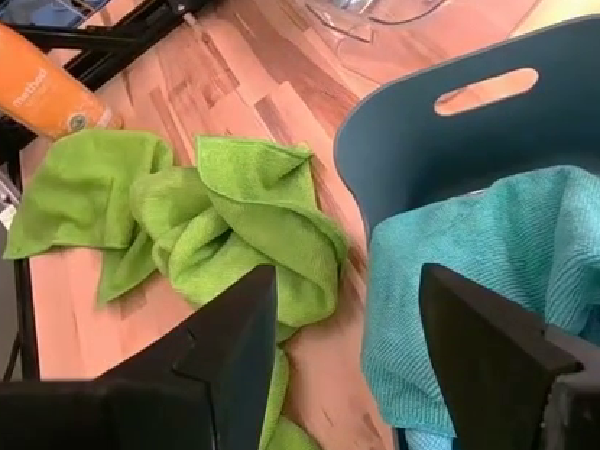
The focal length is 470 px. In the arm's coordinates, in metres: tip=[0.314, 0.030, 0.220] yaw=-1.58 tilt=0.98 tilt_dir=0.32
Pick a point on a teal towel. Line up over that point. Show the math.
Teal towel: at (534, 261)
Going straight down, the gripper lands at: (491, 406)
Offset right in the picture: about 0.041 m
Offset up in the picture: about 0.046 m
Picture right, in the arm's axes = (cos(yaw), sin(yaw)) = (cos(-1.58), sin(-1.58)) = (-0.009, -1.000)
Picture up, in the arm's axes = (-sin(yaw), cos(yaw)) = (1.000, -0.009)
Move = offset right * picture right + offset up * picture up = 0.041 * (-0.009, -1.000) + 0.046 * (1.000, -0.009) = (0.046, -0.041) m
Target = tip + move = (0.314, 0.030) + (0.046, -0.041) = (0.360, -0.011) m
Distance to move = sqrt(0.046^2 + (-0.041)^2) = 0.062 m
Already lined up (within 0.02 m)? 0.062 >= 0.02, so no
